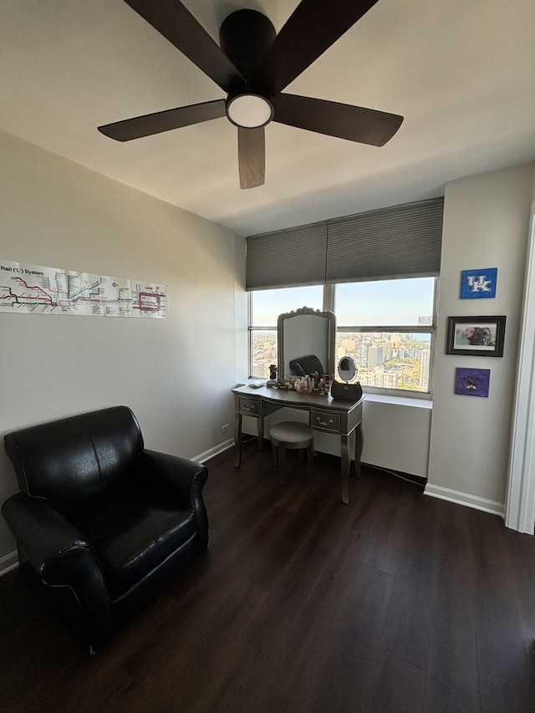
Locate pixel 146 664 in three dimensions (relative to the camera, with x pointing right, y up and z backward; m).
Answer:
(-0.53, -1.34, -1.24)

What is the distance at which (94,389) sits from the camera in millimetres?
2105

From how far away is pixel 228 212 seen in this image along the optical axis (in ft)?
9.25

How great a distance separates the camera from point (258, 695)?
1.14 m

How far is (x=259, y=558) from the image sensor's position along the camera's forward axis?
5.91 ft

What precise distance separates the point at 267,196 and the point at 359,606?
2914 millimetres

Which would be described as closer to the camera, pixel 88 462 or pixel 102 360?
pixel 88 462

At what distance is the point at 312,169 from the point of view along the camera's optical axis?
2.02 metres

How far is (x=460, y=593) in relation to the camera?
1.56 meters

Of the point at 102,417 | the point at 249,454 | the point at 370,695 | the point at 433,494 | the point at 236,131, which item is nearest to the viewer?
the point at 370,695

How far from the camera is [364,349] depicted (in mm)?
2930

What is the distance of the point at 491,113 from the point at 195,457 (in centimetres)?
332

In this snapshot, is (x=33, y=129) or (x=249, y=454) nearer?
(x=33, y=129)

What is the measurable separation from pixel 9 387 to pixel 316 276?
2.69 m

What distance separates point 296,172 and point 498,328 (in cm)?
185

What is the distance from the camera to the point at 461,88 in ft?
4.26

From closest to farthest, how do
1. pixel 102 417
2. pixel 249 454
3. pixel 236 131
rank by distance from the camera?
pixel 236 131
pixel 102 417
pixel 249 454

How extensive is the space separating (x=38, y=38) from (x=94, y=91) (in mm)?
261

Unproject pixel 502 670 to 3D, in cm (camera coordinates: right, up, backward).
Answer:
(100, -133, -121)

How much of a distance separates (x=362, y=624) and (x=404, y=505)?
1103 millimetres

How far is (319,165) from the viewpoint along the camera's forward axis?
1960 millimetres

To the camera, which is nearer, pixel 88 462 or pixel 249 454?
pixel 88 462

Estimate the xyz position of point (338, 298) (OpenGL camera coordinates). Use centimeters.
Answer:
(75, 62, -304)
